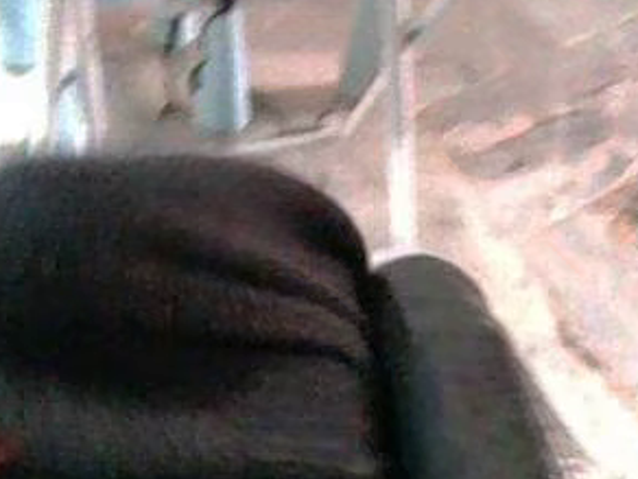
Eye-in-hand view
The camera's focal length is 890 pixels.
<question>How far is the spot at pixel (599, 213) from me, looking through this camera?
A) 650 mm
B) 1328 mm</question>
<answer>B</answer>
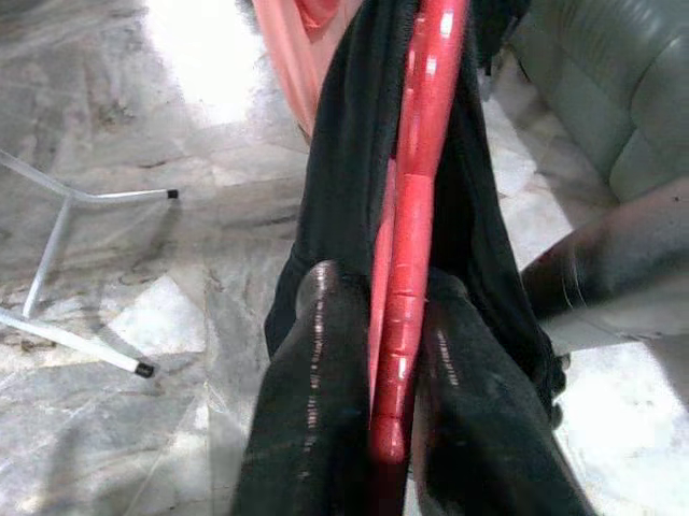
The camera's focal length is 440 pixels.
<question>How far is the spot at pixel (118, 238) from me, looking through this camera?
A) 659 mm
B) 1093 mm</question>
<answer>B</answer>
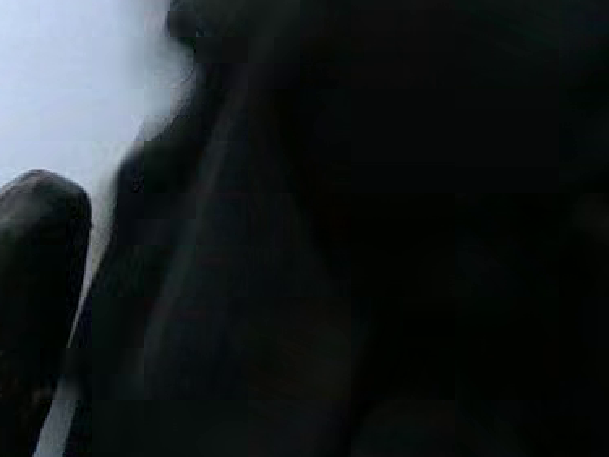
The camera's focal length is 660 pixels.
<question>How far is the spot at pixel (33, 292) from me, looking through this camera?
A) 349 mm
B) 76 mm
C) 36 mm
D) 163 mm</question>
<answer>B</answer>
